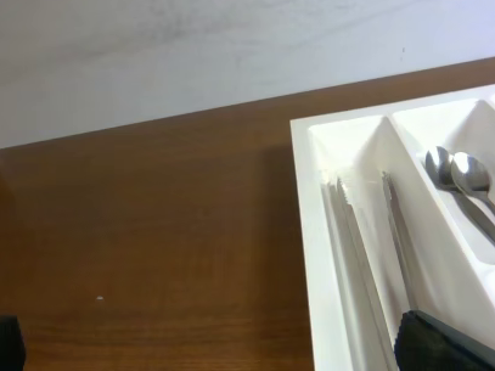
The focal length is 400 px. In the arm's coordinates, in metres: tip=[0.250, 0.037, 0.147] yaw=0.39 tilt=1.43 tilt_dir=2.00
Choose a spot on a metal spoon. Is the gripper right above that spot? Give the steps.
Metal spoon: at (470, 170)
Spot straight below the gripper: below the image
Offset right in the image ≈ 0.195 m
Offset up in the image ≈ 0.235 m
Image right, in the arm's axes = (cos(yaw), sin(yaw)) = (cos(0.39), sin(0.39)) = (0.925, 0.380)
Image up, in the arm's axes = (-sin(yaw), cos(yaw)) = (-0.380, 0.925)
Move = offset right × image right + offset up × image up = 0.195 × (0.925, 0.380) + 0.235 × (-0.380, 0.925) = (0.091, 0.291) m
Goal = tip + move = (0.250, 0.037) + (0.091, 0.291) = (0.341, 0.328) m
Length of the move = √(0.091² + 0.291²) = 0.305 m
Lined up (within 0.02 m)? 0.305 ≥ 0.02, so no
